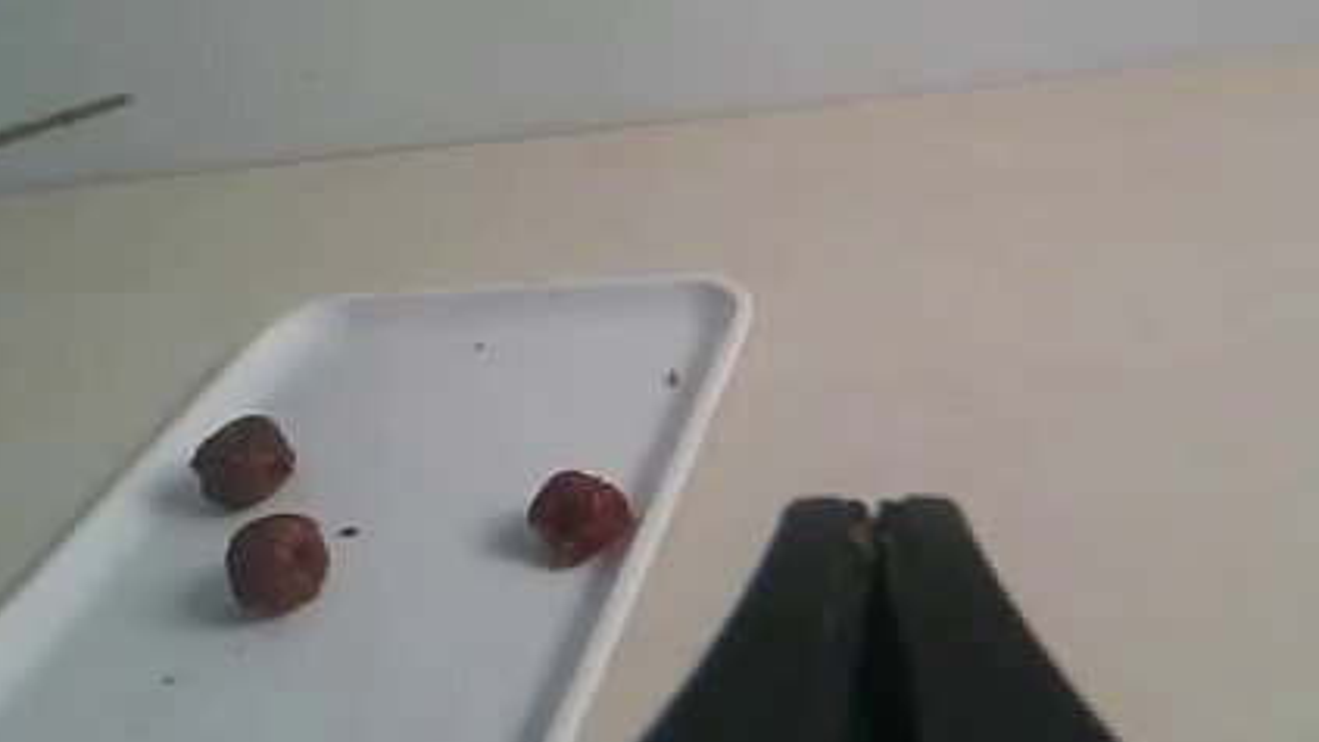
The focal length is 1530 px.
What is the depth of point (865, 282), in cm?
55.9
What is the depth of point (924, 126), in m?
0.672
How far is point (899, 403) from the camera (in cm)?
48.6
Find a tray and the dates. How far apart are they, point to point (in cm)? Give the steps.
Tray: pixel (410, 727), depth ≈ 39.5 cm
Dates: pixel (282, 565), depth ≈ 43.8 cm
Difference across the image ≈ 5.8 cm
Depth difference = 43.8 - 39.5 = 4.3 cm
Distance = √(difference across the image² + depth difference²) = √(5.8² + 4.3²) = 7.2 cm
